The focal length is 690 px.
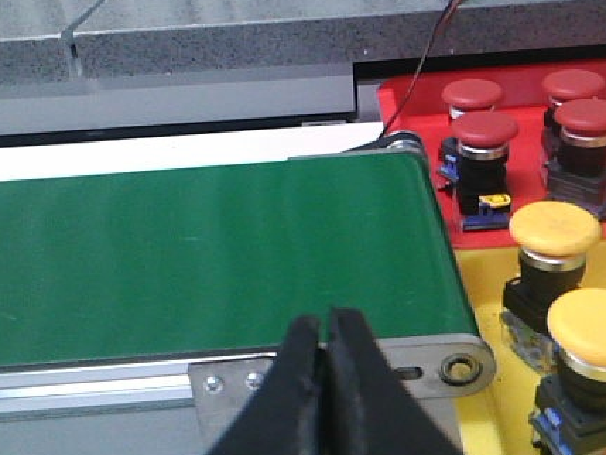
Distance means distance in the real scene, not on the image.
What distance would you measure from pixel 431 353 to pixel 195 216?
0.471 feet

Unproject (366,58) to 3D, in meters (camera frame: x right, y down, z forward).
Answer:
(0.051, -0.135, 0.549)

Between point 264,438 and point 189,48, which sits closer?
point 264,438

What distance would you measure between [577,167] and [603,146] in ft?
0.065

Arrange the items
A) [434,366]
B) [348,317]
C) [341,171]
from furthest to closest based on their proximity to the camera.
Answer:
[341,171] > [434,366] > [348,317]

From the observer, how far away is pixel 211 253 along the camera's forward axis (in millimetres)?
322

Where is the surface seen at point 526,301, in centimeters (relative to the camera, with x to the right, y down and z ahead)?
(10.3, 3.4, 32.4)

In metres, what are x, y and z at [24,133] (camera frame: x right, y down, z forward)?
(-0.241, -0.082, 0.609)

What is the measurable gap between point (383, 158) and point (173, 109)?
27.1cm

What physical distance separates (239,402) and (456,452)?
0.206m

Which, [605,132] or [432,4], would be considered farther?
[432,4]

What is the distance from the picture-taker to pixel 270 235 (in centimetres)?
33.1

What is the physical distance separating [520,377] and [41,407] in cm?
21.1

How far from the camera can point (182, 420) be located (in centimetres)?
33.5

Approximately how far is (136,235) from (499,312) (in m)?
0.192

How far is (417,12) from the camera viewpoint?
526 mm

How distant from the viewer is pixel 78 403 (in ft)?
0.901

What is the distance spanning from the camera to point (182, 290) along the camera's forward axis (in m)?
0.301

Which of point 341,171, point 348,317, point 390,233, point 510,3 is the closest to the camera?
point 348,317

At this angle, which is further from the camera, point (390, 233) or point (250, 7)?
point (250, 7)

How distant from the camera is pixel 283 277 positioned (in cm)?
30.2

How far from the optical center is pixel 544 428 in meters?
0.282

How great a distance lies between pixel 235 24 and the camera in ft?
1.749
